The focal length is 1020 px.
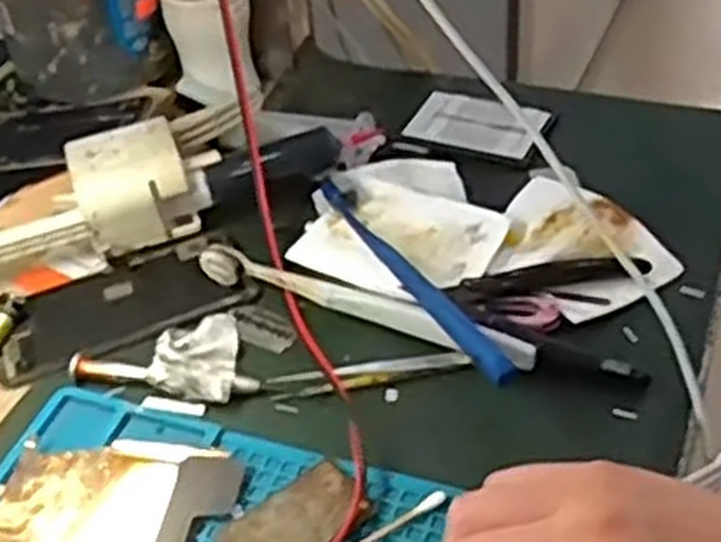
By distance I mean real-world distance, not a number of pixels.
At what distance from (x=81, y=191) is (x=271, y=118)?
0.478 feet

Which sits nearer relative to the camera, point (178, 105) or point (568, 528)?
point (568, 528)

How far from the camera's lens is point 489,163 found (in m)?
0.59

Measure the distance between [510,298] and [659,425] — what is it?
3.76 inches

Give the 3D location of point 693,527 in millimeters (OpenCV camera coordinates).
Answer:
(112, 86, 341)

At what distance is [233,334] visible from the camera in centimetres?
51.2

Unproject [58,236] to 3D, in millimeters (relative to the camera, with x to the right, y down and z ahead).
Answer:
(-165, -19, 552)

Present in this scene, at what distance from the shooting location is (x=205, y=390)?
18.77 inches

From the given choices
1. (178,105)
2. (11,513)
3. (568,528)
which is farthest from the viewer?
(178,105)

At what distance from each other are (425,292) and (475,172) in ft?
0.38

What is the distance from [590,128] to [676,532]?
35.0cm

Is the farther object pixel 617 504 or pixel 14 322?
pixel 14 322

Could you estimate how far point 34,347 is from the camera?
0.52 meters

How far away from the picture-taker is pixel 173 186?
54.7cm

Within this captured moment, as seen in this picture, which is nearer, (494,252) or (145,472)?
(145,472)

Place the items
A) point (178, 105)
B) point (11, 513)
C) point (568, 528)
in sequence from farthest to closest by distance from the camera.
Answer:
1. point (178, 105)
2. point (11, 513)
3. point (568, 528)

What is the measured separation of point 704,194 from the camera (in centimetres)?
62.3

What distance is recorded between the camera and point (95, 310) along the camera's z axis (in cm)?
53.8

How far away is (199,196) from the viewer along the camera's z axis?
56.2 centimetres

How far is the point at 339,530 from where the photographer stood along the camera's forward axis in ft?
1.37

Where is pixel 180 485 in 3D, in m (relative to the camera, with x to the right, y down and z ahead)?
(-0.078, 0.093, 0.441)

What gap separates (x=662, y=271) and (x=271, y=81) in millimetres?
314

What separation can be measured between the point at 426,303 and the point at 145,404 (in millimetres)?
143
